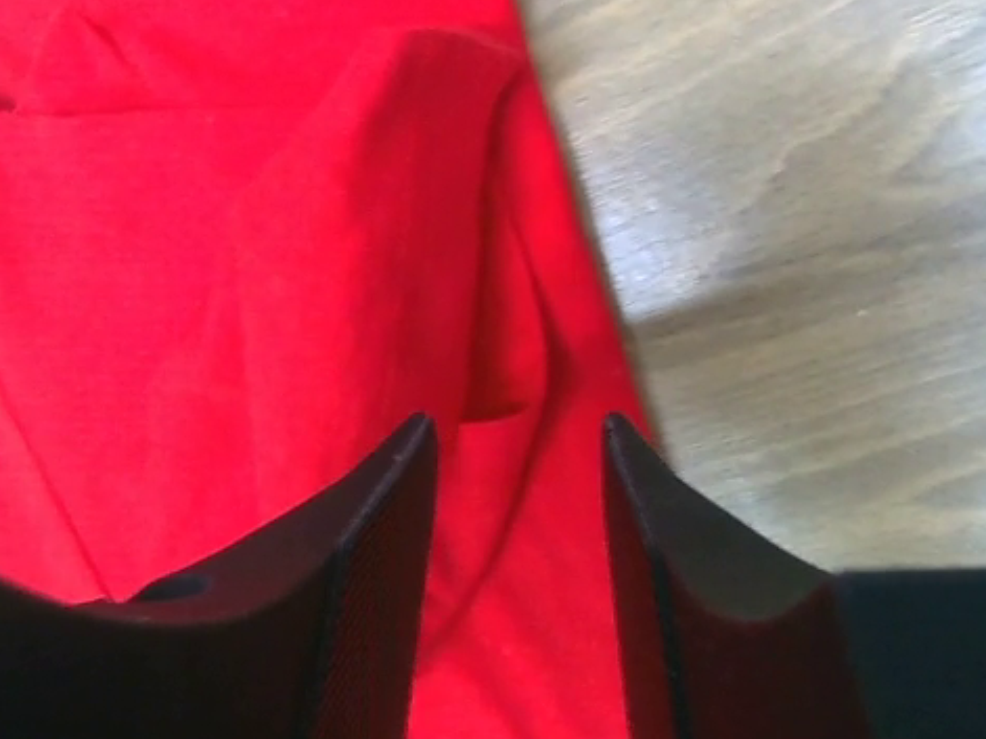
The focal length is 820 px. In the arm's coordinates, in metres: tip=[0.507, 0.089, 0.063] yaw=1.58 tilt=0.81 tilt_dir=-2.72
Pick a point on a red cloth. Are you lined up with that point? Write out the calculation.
Red cloth: pixel (199, 68)
Going straight down, the gripper lands at: (586, 387)
Offset right in the picture ≈ -0.098 m
Offset up in the picture ≈ 0.075 m
Picture right, in the arm's axes = (cos(yaw), sin(yaw)) = (cos(1.58), sin(1.58)) = (-0.009, 1.000)
Picture up, in the arm's axes = (-sin(yaw), cos(yaw)) = (-1.000, -0.009)
Move = offset right × picture right + offset up × picture up = -0.098 × (-0.009, 1.000) + 0.075 × (-1.000, -0.009) = (-0.074, -0.099) m
Goal = tip + move = (0.507, 0.089) + (-0.074, -0.099) = (0.433, -0.010) m
Distance to move = √((-0.074)² + (-0.099)²) = 0.124 m
Lined up (within 0.02 m)? 0.124 ≥ 0.02, so no
